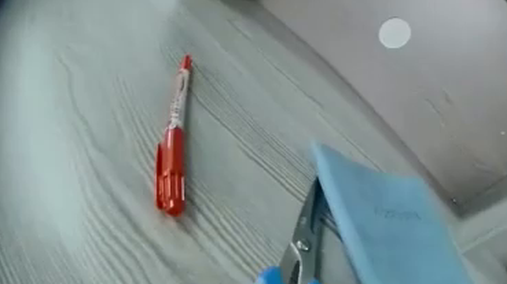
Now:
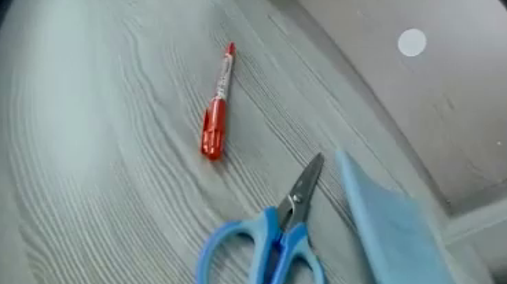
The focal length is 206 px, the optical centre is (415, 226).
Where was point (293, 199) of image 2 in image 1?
[298, 247]
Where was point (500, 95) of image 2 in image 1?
[499, 81]
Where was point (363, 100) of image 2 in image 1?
[349, 104]
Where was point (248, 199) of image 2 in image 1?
[231, 260]
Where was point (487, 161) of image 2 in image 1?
[491, 154]
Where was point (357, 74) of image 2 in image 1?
[338, 76]
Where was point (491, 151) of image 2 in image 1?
[495, 143]
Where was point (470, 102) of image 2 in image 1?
[467, 92]
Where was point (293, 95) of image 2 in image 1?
[269, 107]
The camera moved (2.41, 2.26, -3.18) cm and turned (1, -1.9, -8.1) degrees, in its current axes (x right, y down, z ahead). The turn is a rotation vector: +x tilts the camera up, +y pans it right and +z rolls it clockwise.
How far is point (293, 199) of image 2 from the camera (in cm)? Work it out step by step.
Match in image 1: (298, 247)
Lens distortion: too large to triangulate
Depth by eye ≈ 13.4 cm
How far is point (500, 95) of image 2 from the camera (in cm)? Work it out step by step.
Match in image 1: (499, 81)
Lens distortion: too large to triangulate
Depth by eye ≈ 29.1 cm
